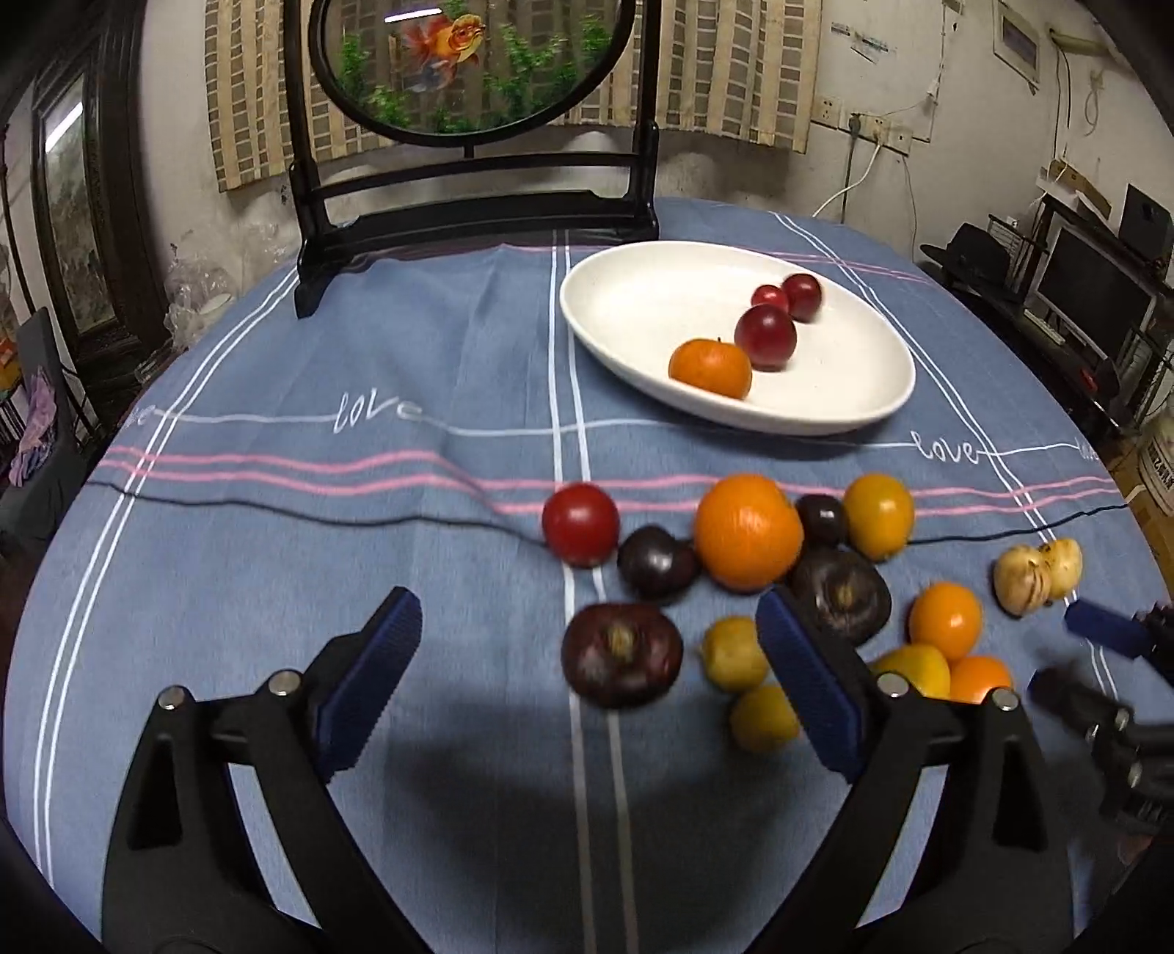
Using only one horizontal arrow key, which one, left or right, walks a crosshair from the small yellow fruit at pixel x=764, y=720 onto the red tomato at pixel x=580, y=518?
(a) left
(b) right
(a) left
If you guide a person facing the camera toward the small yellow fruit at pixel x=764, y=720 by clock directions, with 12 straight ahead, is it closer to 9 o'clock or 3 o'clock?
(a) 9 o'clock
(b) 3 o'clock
(a) 9 o'clock
